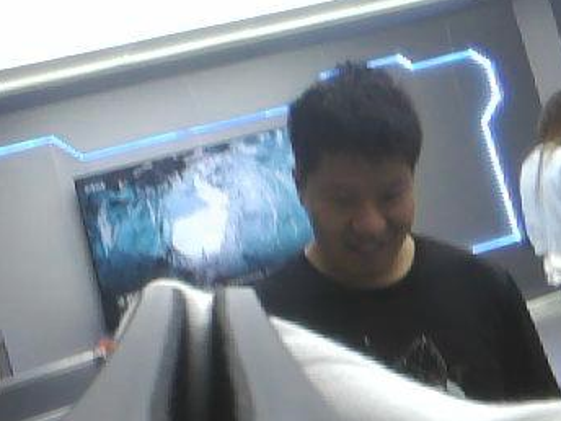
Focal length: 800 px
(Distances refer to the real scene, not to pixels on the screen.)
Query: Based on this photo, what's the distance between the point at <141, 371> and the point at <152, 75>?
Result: ~617 cm
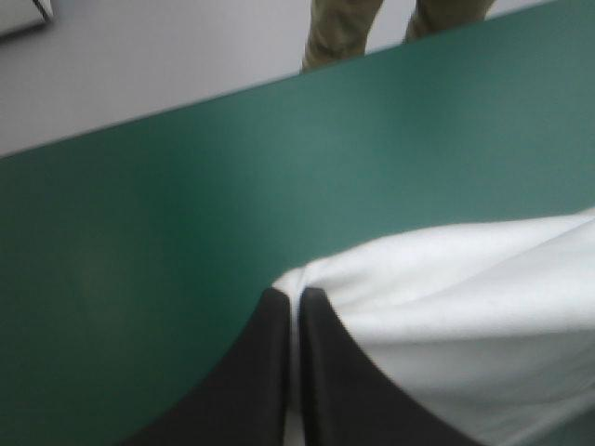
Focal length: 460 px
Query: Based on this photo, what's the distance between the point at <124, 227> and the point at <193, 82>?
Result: ~112 cm
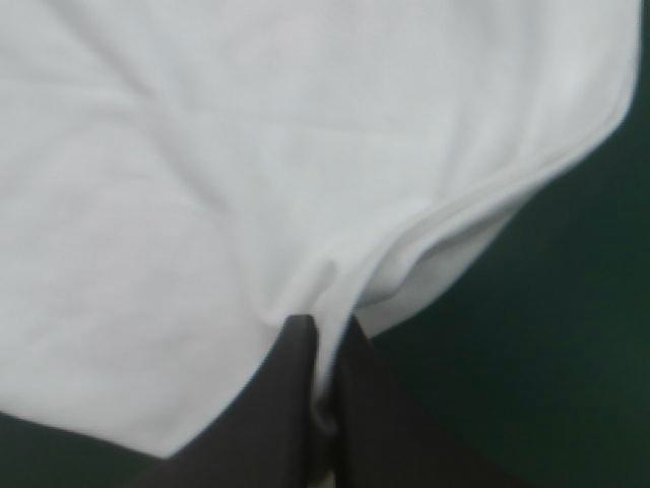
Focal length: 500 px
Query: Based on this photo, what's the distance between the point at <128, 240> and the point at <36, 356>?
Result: ~5 cm
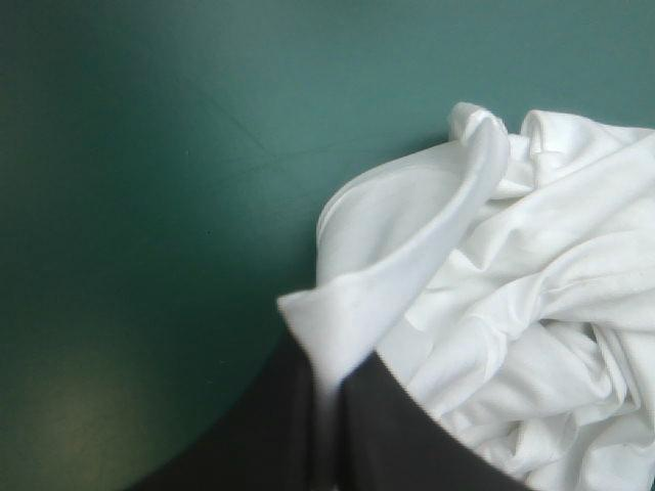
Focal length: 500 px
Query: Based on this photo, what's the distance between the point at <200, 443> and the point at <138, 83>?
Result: ~29 cm
